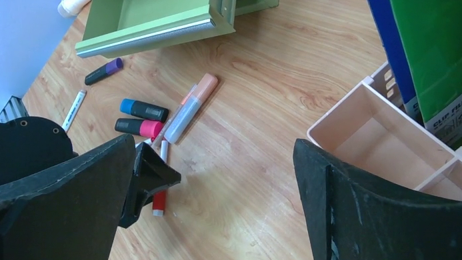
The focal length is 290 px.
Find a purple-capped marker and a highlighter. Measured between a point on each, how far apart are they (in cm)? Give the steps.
Purple-capped marker: pixel (110, 69), depth ≈ 56.8 cm
Highlighter: pixel (209, 83), depth ≈ 41.6 cm
Offset across the image ≈ 20.9 cm
Depth offset = 56.8 − 41.6 = 15.2 cm
Total distance = √(offset across the image² + depth offset²) = √(20.9² + 15.2²) = 25.8 cm
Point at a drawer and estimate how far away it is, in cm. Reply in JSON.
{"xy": [163, 5], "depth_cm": 42.9}
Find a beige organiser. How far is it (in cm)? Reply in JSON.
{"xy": [365, 131], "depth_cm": 29.9}
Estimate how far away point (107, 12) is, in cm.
46.3
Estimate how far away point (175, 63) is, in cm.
49.2
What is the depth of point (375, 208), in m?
0.065
